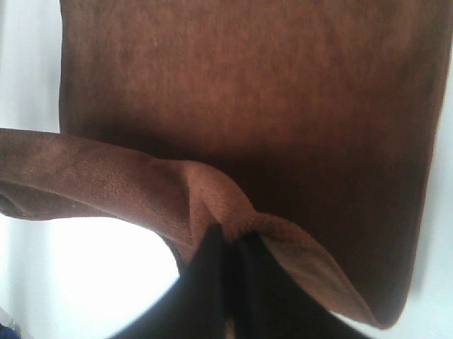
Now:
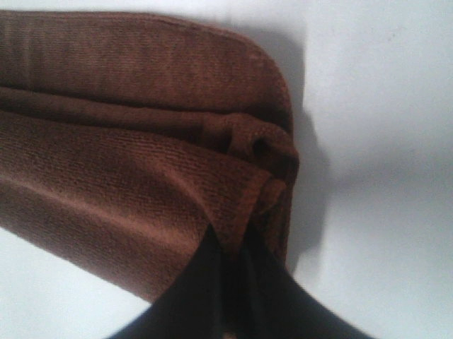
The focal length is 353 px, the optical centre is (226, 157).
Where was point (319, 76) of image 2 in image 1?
out of view
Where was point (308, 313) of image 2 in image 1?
on the gripper
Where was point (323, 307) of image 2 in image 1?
on the gripper
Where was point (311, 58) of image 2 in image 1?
out of view
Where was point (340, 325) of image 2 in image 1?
on the gripper
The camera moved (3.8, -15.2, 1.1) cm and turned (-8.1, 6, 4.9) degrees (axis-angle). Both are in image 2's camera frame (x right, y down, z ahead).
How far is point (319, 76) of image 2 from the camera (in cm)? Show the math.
Match in image 1: out of view, so can't triangulate
Estimated depth ≈ 13.2 cm
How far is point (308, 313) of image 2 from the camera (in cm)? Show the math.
Match in image 1: it moves with the camera, so can't triangulate
Estimated depth ≈ 6.8 cm
